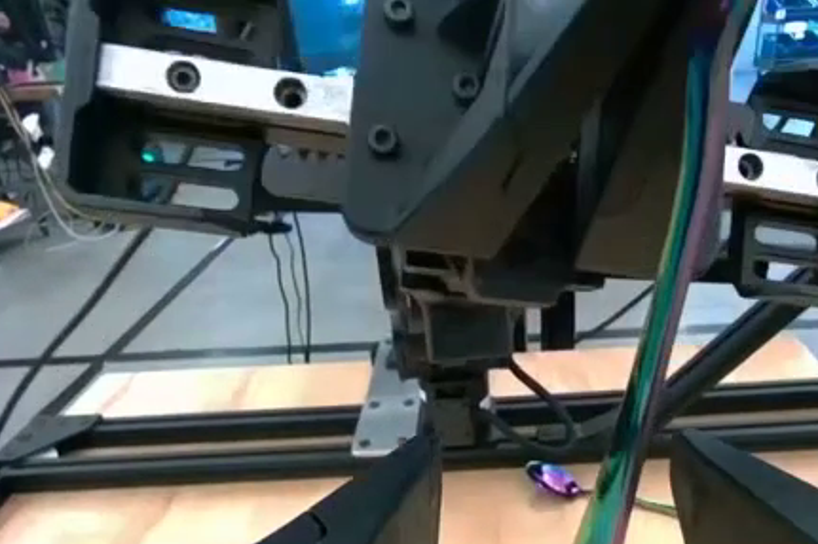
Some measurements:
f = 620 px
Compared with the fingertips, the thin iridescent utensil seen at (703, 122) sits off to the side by 0.022 m right.
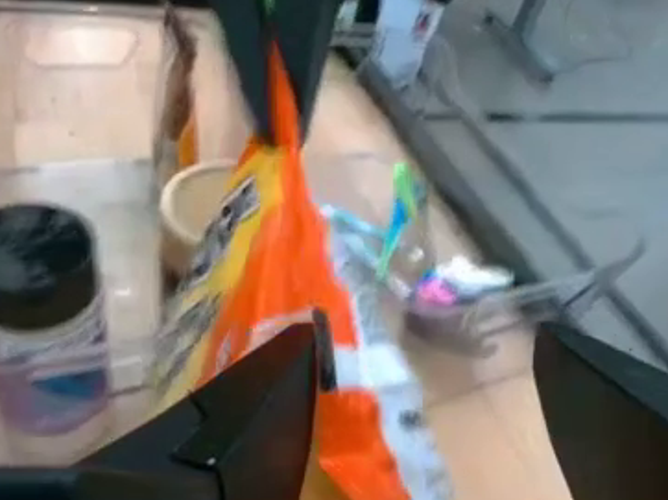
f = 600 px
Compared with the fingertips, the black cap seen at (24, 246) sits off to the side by 0.129 m left.
